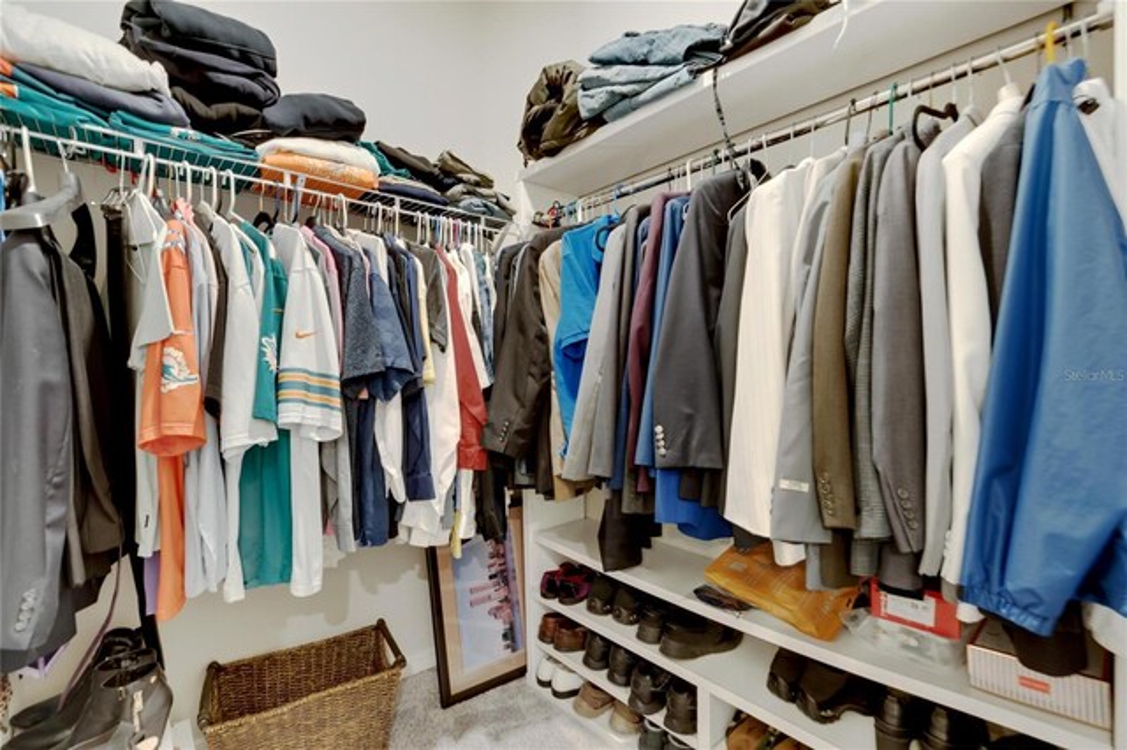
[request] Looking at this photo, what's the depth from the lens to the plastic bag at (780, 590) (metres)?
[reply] 1.43 m
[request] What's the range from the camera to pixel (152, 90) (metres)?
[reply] 1.42 m
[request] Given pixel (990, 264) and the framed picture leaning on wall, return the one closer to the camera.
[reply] pixel (990, 264)
